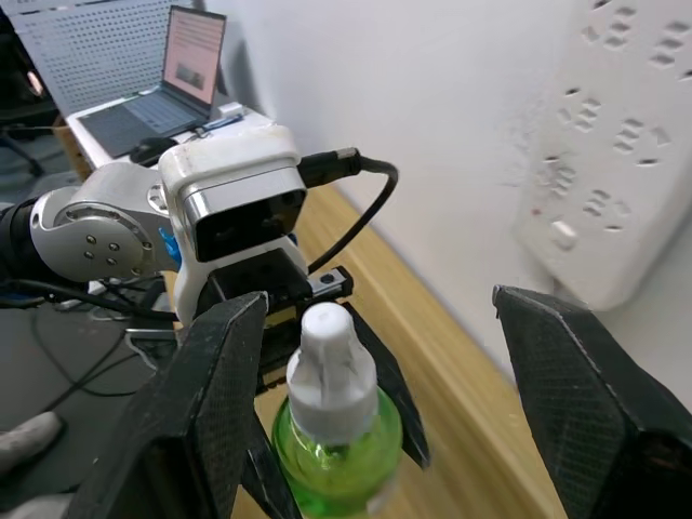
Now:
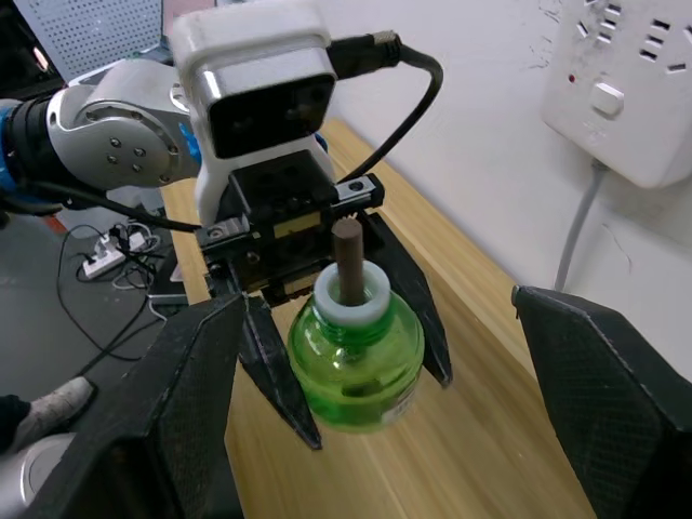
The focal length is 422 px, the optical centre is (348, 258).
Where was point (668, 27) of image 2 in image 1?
[608, 198]
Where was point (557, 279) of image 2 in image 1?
hidden
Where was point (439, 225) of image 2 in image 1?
[420, 298]
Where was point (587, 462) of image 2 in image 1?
on the gripper
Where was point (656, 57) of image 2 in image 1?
[600, 216]
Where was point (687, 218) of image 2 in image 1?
[628, 329]
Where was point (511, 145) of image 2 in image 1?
[486, 240]
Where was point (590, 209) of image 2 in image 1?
hidden
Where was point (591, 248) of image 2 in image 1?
hidden
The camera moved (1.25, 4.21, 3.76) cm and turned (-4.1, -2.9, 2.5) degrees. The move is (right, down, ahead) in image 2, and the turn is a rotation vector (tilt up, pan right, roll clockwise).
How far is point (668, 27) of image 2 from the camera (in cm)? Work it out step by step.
Same point in image 1: (608, 198)
Lens distortion: small
Corrected for the turn = (608, 198) rotated by (4.1, 2.9, -2.5) degrees = (639, 152)
Shift in y = 152 - 27 = 125 px
Pixels from centre = 152 - 258 = -106 px
Depth = (focal length * move down - pixels from centre * move ahead) / shift = (422 * 4.21 - (-106) * 3.76) / 125 = (1776.62 - (-398.56)) / 125 = 2175.18 / 125 = 17.4 cm
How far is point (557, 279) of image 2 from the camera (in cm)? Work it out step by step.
Same point in image 1: hidden, so can't triangulate
Depth by eye ~ 34.5 cm
